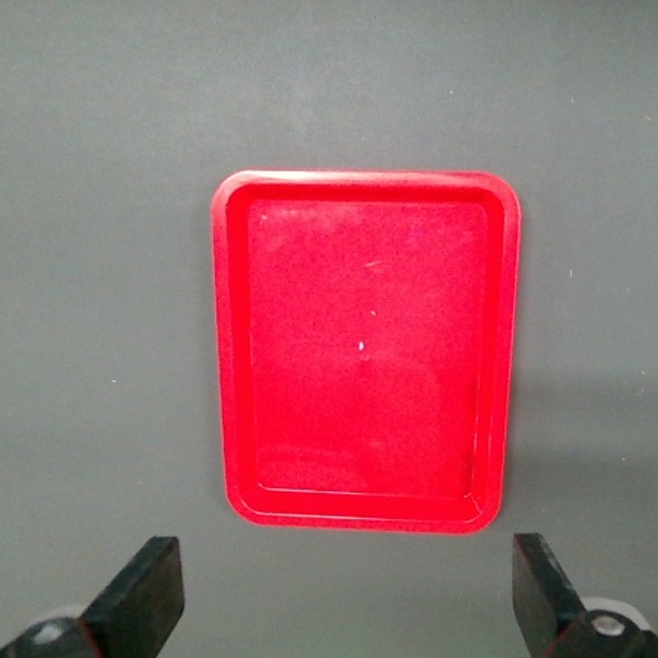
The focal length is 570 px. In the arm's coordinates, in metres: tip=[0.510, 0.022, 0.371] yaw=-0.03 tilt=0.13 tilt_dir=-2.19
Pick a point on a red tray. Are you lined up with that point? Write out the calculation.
Red tray: at (366, 351)
Spot straight below the gripper: (402, 346)
Error right in the picture: about -0.034 m
Error up in the picture: about -0.005 m
Picture right, in the arm's axes = (cos(yaw), sin(yaw)) = (cos(-0.03), sin(-0.03)) = (1.000, -0.030)
Picture up, in the arm's axes = (-sin(yaw), cos(yaw)) = (0.030, 1.000)
Move = error right * picture right + error up * picture up = -0.034 * (1.000, -0.030) + (-0.005) * (0.030, 1.000) = (-0.034, -0.004) m
Goal = tip + move = (0.510, 0.022) + (-0.034, -0.004) = (0.476, 0.018) m
Length of the move = sqrt((-0.034)^2 + (-0.004)^2) = 0.034 m
Lined up (within 0.02 m)? 0.034 >= 0.02, so no
